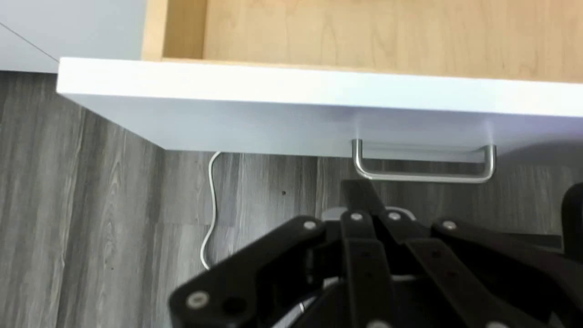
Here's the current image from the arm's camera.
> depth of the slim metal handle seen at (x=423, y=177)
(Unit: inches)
9.7 in
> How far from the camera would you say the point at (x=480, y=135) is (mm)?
221 mm
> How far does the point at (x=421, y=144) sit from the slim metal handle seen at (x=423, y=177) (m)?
0.026 m
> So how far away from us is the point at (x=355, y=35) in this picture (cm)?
28.6 cm
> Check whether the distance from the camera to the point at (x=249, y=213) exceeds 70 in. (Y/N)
N
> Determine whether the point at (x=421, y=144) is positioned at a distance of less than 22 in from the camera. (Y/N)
Y
